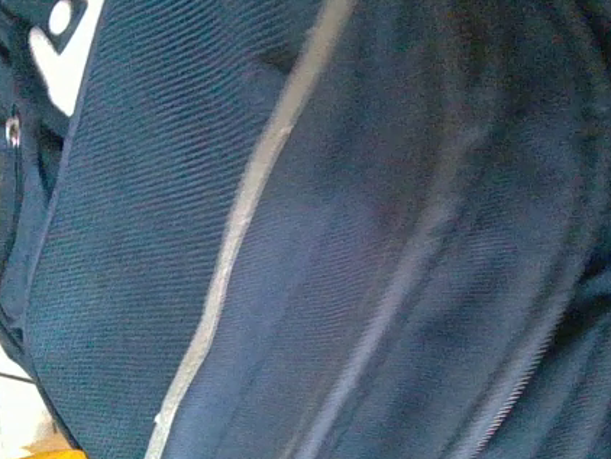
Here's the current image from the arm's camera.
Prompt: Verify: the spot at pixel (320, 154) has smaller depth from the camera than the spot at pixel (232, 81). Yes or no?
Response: yes

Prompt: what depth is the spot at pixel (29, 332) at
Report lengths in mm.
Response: 269 mm

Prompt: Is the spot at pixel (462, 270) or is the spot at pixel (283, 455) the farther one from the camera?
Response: the spot at pixel (283, 455)

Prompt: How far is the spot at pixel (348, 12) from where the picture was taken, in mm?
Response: 155 mm

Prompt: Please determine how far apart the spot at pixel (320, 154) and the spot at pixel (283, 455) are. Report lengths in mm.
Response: 92 mm

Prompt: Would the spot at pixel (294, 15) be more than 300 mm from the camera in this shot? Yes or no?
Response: no

